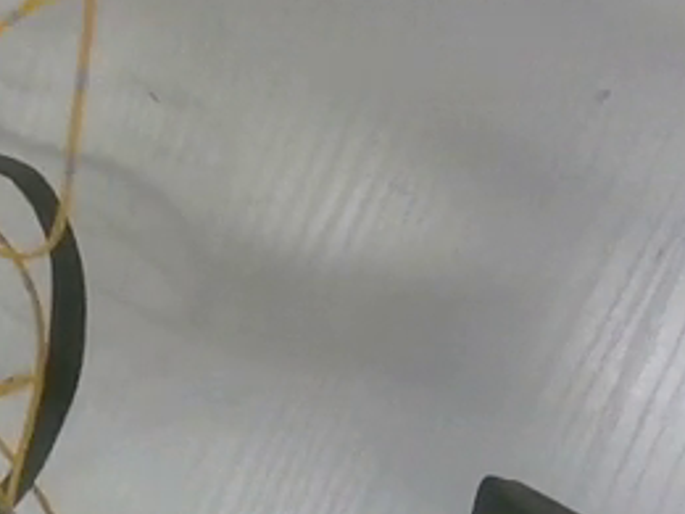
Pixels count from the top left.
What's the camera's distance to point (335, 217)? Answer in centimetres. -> Approx. 24 cm.
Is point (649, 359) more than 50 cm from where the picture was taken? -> Nope.
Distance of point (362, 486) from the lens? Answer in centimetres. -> Approx. 24 cm.
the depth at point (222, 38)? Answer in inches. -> Approx. 10 in.
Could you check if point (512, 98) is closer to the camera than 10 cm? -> Nope.
